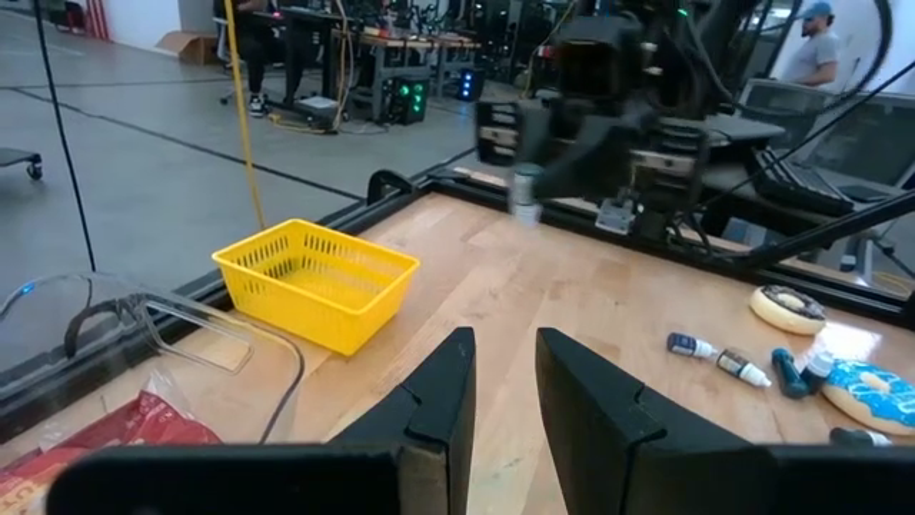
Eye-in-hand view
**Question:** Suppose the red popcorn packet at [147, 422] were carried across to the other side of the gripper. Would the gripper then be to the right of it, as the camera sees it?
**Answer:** No.

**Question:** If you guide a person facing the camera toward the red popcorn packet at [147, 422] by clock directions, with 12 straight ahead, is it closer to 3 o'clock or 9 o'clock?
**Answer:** 3 o'clock.

